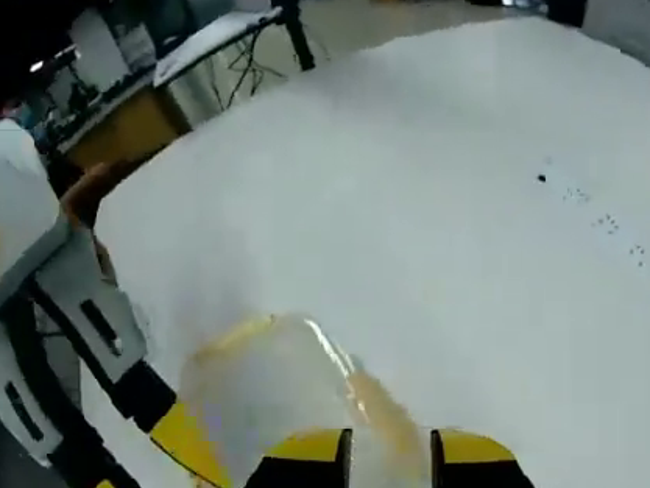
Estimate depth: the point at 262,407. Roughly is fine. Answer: Roughly 23cm
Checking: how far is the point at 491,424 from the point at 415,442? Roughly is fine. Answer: Roughly 5cm
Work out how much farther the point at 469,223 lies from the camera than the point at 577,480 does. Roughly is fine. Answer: Roughly 15cm
